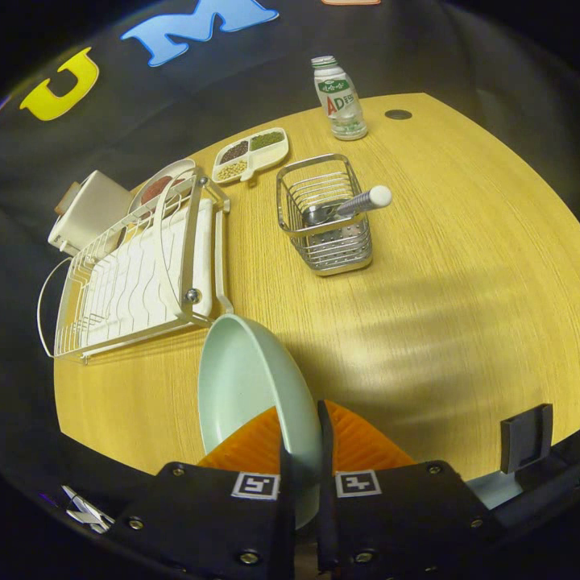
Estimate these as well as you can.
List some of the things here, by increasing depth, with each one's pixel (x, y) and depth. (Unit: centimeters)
- grey handled utensil: [379, 196]; 13.5 cm
- white dish rack: [134, 282]; 37.8 cm
- white divided plate: [259, 159]; 40.6 cm

